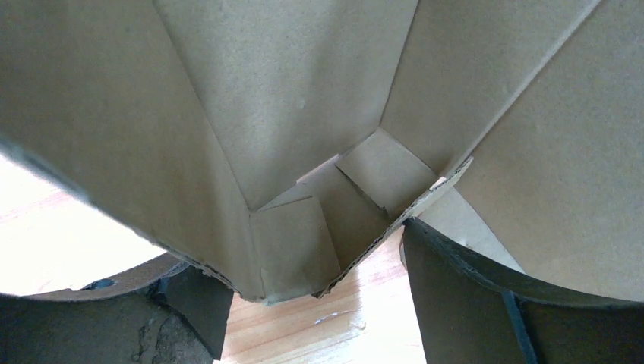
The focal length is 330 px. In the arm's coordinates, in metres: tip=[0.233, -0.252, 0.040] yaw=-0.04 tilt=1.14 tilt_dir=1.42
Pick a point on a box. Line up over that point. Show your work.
Box: at (258, 127)
Going straight down, the gripper lands at: (316, 227)
Offset right in the picture: about -0.032 m
Offset up in the picture: about 0.028 m
Picture right, in the arm's axes = (cos(yaw), sin(yaw)) = (cos(-0.04), sin(-0.04)) = (0.999, -0.040)
Picture up, in the arm's axes = (-sin(yaw), cos(yaw)) = (0.040, 0.999)
Move = offset right * picture right + offset up * picture up = -0.032 * (0.999, -0.040) + 0.028 * (0.040, 0.999) = (-0.031, 0.029) m
Goal = tip + move = (0.233, -0.252) + (-0.031, 0.029) = (0.202, -0.223) m
Length of the move = sqrt((-0.031)^2 + 0.029^2) = 0.042 m
Already lined up (within 0.02 m)? 0.042 >= 0.02, so no
